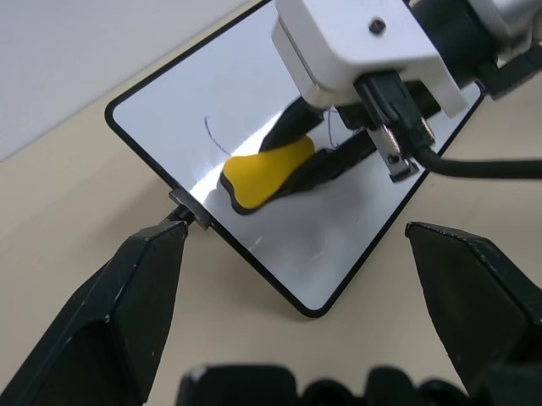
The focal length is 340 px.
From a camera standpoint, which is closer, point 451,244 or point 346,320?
point 451,244

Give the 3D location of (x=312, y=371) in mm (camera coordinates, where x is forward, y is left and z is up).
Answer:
(196, -24, -99)

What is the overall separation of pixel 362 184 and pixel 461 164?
133 mm

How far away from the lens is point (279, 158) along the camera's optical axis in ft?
0.69

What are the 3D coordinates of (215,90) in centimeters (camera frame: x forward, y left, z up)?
(23.1, 3.8, 7.9)

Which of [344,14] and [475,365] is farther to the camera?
[344,14]

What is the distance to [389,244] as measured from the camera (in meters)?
0.24

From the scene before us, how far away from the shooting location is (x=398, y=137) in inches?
4.63

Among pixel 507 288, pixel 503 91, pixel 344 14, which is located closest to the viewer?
pixel 507 288

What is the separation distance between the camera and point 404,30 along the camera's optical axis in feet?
0.39

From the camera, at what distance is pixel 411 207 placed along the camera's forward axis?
0.25 m

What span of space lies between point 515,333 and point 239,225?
0.534 feet

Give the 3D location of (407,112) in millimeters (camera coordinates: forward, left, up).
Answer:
(116, -48, 32)

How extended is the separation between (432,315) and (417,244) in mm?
21

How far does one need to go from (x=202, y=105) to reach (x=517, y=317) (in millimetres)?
207

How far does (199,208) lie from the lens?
20.4 cm

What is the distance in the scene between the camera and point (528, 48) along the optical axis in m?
0.14

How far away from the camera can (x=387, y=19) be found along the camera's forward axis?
117mm

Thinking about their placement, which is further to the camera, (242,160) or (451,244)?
(242,160)

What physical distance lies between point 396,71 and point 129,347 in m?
0.12

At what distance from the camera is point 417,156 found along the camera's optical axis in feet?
0.38

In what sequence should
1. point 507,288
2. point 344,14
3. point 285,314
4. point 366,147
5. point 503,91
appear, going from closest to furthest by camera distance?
point 507,288, point 344,14, point 503,91, point 366,147, point 285,314

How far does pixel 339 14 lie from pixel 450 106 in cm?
6.9
